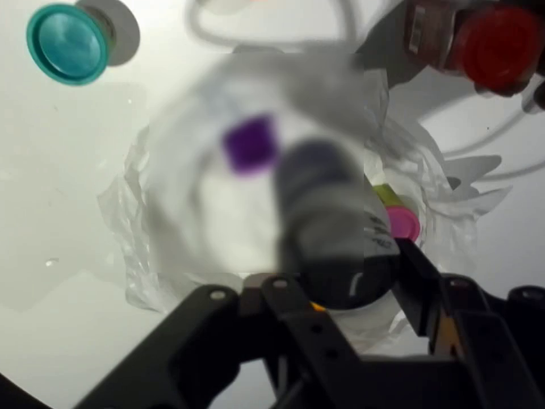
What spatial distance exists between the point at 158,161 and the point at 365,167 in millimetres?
186

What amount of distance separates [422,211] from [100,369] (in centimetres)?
43.5

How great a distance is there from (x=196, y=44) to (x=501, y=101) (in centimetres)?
27.2

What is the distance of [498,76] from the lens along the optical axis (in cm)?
25.1

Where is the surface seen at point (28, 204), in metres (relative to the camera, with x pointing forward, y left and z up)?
(0.393, 0.231, 0.000)

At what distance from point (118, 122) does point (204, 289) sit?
0.930 feet

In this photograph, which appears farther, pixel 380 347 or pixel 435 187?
pixel 380 347

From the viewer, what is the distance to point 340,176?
0.170 meters

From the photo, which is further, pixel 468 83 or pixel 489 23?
pixel 468 83

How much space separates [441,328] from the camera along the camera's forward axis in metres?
0.115

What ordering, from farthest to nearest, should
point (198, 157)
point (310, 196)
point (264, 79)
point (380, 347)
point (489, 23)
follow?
point (380, 347), point (198, 157), point (264, 79), point (489, 23), point (310, 196)

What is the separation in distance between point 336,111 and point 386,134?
0.053m

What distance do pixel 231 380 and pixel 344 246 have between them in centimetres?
6.1

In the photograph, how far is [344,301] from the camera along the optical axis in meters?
0.154

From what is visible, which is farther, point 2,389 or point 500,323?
point 2,389

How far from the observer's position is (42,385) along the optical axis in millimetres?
531

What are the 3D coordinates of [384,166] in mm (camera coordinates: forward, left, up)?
(374, -100, 34)

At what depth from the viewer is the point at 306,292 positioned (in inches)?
6.07

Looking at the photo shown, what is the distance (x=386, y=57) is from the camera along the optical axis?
347 millimetres

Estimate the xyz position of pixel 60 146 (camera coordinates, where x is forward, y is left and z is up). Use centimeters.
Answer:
(36.7, 18.7, 5.1)

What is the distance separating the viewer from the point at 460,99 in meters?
0.372

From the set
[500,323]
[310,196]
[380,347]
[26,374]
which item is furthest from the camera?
[26,374]

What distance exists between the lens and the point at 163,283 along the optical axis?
0.340 metres
